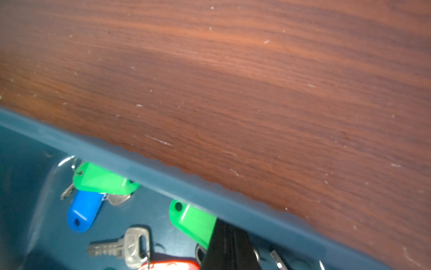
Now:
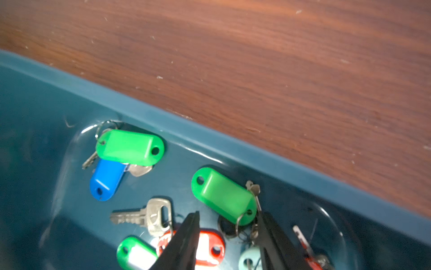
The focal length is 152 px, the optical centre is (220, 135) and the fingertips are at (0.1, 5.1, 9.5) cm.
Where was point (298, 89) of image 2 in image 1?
[270, 112]
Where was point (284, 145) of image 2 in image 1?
[259, 167]
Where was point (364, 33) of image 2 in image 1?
[327, 59]
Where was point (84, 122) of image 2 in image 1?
[63, 153]
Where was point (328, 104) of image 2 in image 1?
[298, 126]
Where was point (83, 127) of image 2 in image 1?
[61, 157]
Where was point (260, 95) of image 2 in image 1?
[235, 119]
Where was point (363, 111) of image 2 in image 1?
[332, 131]
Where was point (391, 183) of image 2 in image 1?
[364, 201]
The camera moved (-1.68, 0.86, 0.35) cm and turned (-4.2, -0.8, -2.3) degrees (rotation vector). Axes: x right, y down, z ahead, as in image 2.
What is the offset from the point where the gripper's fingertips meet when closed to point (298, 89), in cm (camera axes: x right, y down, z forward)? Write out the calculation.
Same point in image 1: (270, 112)
Lens distortion: small
Corrected for the turn = (270, 112) rotated by (4.2, 0.8, 2.3) degrees = (274, 102)
Parallax in x = 274 - 298 = -24 px
Pixels from centre = 274 - 220 = 54 px
Depth = (focal length × move right - pixels from centre × move ahead) / parallax = (152 × (-1.68) - 54 × 0.35) / (-24) = (-255.36 - 18.9) / (-24) = -274.26 / (-24) = 11.4 cm
Right of the camera ≈ 5.8 cm
Down from the camera ≈ -3.2 cm
Offset = (right, down, depth) - fingertips = (5.8, -3.2, 11.4) - (0.1, 5.1, 9.5) = (5.7, -8.3, 1.9) cm
Between the fingers? no
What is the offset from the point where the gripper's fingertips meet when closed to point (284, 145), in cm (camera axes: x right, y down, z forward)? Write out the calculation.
Same point in image 1: (259, 167)
Lens distortion: small
Corrected for the turn = (259, 167) rotated by (4.2, 0.8, 2.3) degrees = (260, 157)
Parallax in x = 260 - 284 = -24 px
Pixels from centre = 260 - 220 = 40 px
Depth = (focal length × move right - pixels from centre × move ahead) / parallax = (152 × (-1.68) - 40 × 0.35) / (-24) = (-255.36 - 14) / (-24) = -269.36 / (-24) = 11.2 cm
Right of the camera = (x - centre x) × depth / focal length = (284 - 220) × 11.2 / 152 = 4.7 cm
Down from the camera = (y - centre y) × depth / focal length = (145 - 135) × 11.2 / 152 = 0.7 cm
Offset = (right, down, depth) - fingertips = (4.7, 0.7, 11.2) - (0.1, 5.1, 9.5) = (4.6, -4.4, 1.7) cm
Between the fingers? no
